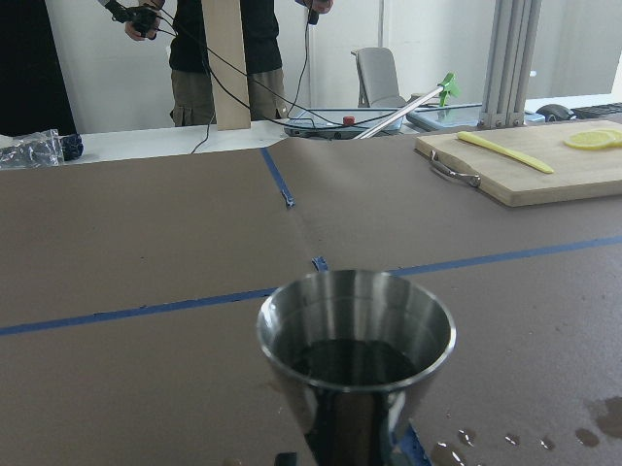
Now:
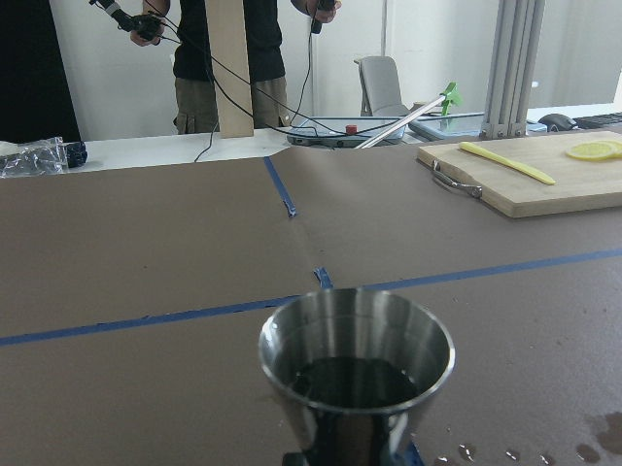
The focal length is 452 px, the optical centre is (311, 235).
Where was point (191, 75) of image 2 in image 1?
[188, 67]
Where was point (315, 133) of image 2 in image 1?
[312, 124]
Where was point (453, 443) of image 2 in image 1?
[452, 428]
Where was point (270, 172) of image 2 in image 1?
[267, 163]
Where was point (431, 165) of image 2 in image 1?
[429, 155]
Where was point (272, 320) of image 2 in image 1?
[271, 301]
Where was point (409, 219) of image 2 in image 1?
[407, 209]
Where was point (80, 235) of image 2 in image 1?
[77, 226]
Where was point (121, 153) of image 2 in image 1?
[118, 146]
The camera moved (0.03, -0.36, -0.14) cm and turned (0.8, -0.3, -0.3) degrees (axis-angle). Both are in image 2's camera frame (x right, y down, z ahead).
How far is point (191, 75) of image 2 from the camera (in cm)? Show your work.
Match in image 1: (188, 67)
Lens distortion: small
Without the rotation = (188, 67) rotated by (-0.8, 0.3, 0.3) degrees = (192, 74)
Parallax in x = 192 − 191 = 1 px, too small to triangulate
Estimated depth ≈ 149.1 cm
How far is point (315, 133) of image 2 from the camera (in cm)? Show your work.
Match in image 1: (312, 124)
Lens distortion: small
Without the rotation = (312, 124) rotated by (-0.8, 0.3, 0.3) degrees = (315, 131)
Parallax in y = 131 − 133 = -2 px, too small to triangulate
Estimated depth ≈ 115.0 cm
